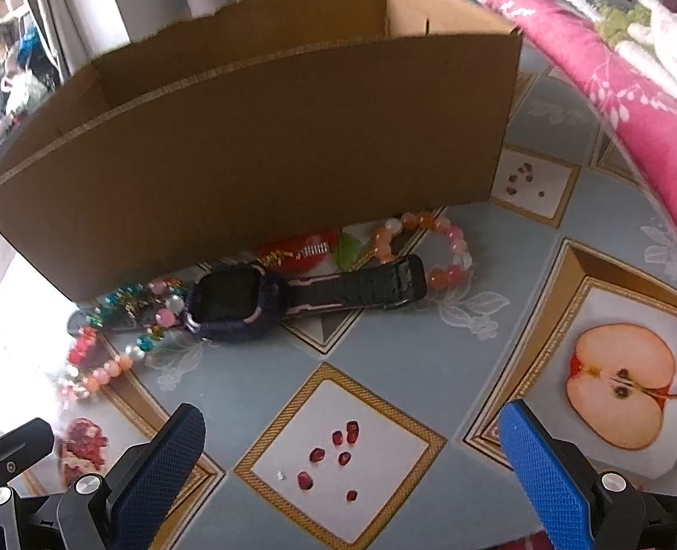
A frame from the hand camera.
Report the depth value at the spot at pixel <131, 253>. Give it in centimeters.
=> 18.5 centimeters.
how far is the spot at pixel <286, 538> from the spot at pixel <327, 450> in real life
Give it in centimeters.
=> Straight line: 4.1 centimeters.
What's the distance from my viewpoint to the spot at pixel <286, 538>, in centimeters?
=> Roughly 11.5 centimeters.
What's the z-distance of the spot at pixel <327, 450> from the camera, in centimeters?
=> It's about 13.6 centimeters away.
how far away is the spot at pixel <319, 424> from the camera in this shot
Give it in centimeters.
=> 14.3 centimeters.
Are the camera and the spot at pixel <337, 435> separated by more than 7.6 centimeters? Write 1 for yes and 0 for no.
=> 1
